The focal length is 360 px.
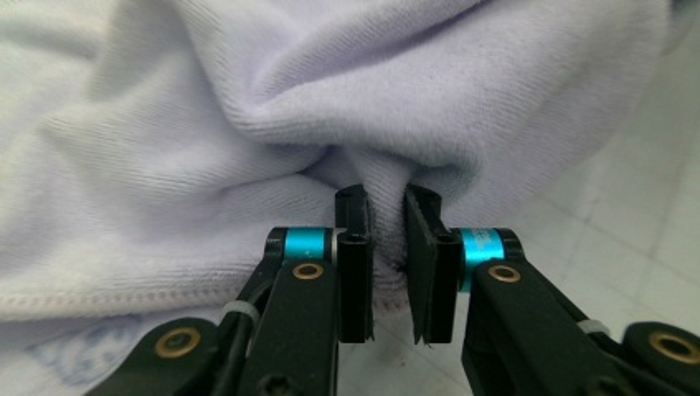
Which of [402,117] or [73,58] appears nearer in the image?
[402,117]

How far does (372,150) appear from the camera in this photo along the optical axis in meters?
0.10

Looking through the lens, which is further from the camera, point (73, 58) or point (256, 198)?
point (73, 58)

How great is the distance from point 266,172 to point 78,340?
0.07 meters

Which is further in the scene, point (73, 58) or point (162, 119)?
point (73, 58)

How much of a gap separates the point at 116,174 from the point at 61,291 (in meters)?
0.03

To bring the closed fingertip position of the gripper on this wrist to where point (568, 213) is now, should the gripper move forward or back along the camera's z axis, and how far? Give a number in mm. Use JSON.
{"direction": "forward", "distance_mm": 28}

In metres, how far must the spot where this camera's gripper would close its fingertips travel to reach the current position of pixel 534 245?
0.06

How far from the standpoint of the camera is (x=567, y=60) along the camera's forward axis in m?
0.09

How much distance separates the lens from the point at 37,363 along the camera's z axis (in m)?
0.10

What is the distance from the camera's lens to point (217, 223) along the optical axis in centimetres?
10.5

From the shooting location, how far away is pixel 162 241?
0.10m

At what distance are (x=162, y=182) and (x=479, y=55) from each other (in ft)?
0.30

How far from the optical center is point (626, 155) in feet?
0.51

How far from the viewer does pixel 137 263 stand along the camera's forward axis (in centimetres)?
9.5

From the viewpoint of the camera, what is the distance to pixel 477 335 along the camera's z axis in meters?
0.07

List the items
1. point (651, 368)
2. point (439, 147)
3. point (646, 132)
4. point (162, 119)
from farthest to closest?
point (646, 132)
point (162, 119)
point (439, 147)
point (651, 368)

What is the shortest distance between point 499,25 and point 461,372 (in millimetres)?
100

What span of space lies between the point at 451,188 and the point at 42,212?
11.4cm

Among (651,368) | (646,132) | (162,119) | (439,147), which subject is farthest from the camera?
(646,132)

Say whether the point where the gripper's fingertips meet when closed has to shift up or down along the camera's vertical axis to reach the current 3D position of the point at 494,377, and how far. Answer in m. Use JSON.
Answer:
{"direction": "down", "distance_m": 0.026}

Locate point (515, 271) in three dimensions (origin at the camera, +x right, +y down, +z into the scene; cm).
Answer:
(3.2, 1.4, 6.9)

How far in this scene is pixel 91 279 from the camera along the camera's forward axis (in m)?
0.09

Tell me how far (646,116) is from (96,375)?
0.784 feet

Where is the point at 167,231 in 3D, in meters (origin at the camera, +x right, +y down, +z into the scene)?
(-0.051, 0.010, 0.101)

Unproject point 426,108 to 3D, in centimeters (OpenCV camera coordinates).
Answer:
(1.9, -2.2, 8.8)

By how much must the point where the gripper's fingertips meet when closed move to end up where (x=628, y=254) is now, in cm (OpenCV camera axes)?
(9.4, 1.5, 2.0)
